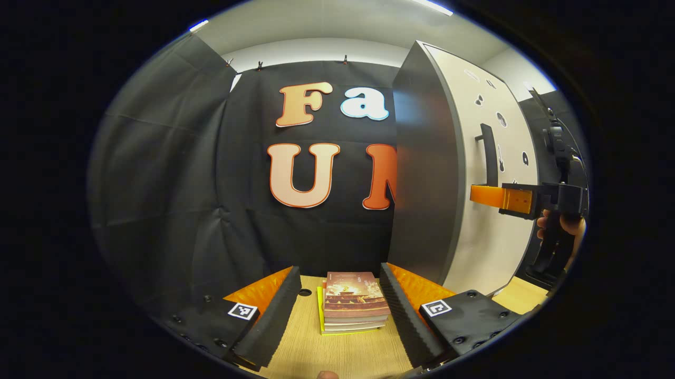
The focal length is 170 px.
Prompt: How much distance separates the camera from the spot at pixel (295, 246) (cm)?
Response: 73.3 centimeters

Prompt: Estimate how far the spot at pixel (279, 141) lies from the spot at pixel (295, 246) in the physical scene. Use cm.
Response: 55.8 centimeters

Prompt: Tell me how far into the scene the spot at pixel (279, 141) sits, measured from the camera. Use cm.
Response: 71.0 centimeters

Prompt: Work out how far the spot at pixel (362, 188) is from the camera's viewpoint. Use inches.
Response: 27.5 inches

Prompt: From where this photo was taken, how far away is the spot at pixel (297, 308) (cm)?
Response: 44.2 centimeters

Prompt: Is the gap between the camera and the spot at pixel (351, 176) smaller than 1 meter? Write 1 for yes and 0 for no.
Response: 1

